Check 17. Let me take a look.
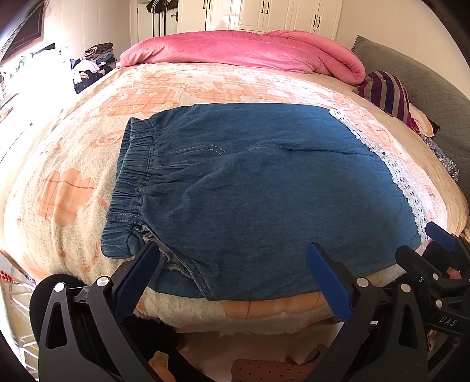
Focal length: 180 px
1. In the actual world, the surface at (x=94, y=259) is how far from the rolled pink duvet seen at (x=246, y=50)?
95.0 centimetres
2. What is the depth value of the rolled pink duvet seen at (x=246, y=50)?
66.6 centimetres
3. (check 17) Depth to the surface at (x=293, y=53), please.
72.7 centimetres
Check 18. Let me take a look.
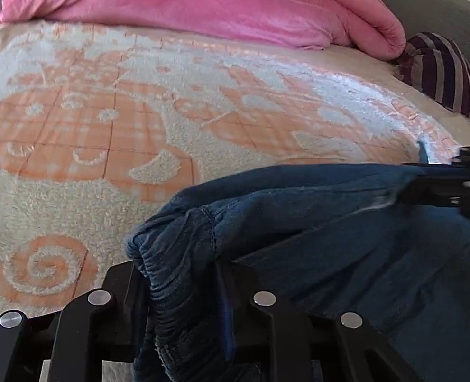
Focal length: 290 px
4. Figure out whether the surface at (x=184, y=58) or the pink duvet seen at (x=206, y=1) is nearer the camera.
The surface at (x=184, y=58)
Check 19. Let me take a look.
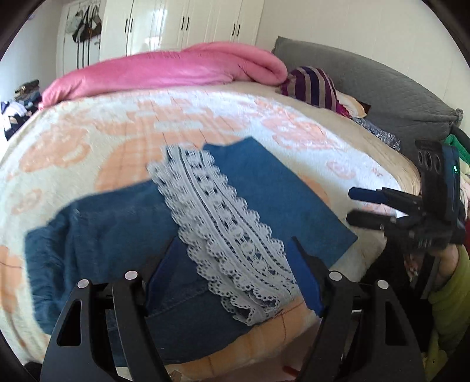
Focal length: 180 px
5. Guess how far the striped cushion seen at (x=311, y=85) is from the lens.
93.5 centimetres
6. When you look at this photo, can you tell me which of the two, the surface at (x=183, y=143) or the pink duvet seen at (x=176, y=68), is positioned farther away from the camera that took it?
The pink duvet seen at (x=176, y=68)
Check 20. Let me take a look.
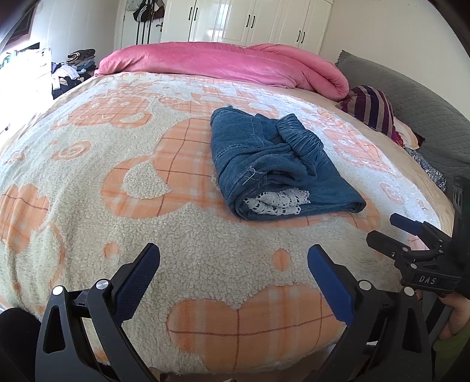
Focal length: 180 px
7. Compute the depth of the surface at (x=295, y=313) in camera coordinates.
12.1 centimetres
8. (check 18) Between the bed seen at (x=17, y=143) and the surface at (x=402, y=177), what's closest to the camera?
The surface at (x=402, y=177)
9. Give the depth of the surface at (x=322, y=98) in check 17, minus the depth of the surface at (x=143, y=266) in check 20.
40.0 centimetres
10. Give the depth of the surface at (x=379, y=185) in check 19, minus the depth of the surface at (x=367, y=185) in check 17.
9.6 centimetres
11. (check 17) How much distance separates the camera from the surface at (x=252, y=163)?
21.7 centimetres
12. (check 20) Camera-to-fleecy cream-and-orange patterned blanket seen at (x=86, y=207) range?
13.8 centimetres
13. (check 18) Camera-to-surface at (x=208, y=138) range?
30.5 centimetres
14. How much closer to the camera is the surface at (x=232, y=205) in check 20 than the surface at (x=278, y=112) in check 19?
38.7 centimetres
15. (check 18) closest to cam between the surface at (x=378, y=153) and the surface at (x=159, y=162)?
The surface at (x=159, y=162)
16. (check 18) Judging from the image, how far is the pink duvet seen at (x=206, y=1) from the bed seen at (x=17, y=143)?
64.4 centimetres
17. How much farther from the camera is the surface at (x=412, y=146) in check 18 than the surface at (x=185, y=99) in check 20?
6.0 centimetres
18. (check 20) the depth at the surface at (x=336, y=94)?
108.2 centimetres
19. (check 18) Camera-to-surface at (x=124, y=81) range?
36.2 centimetres
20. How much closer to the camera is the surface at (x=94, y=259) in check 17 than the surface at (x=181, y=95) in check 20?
27.7 centimetres
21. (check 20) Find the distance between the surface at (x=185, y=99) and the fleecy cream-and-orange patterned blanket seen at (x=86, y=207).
35.3 centimetres
